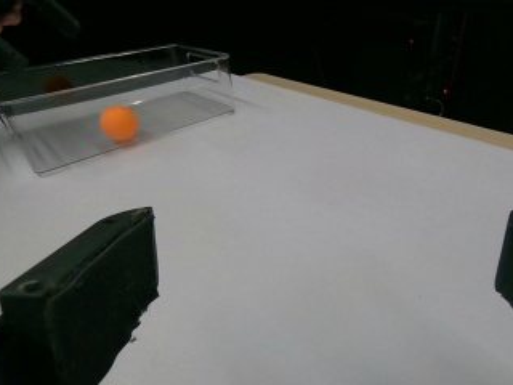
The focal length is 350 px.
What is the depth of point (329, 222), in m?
0.275
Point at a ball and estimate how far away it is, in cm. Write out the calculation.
Position in the image: (119, 122)
Edges: (101, 130), (136, 118)
Span in pixels = sqrt((136 - 101)^2 + (130 - 118)^2) = 37 px
True span: about 3.9 cm
Depth = focal length * true span / span in pixels = 350 * 3.9 / 37 = 36.9 cm
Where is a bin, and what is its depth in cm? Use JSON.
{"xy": [193, 72], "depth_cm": 43.0}
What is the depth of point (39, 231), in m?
0.281
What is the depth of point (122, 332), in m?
0.075
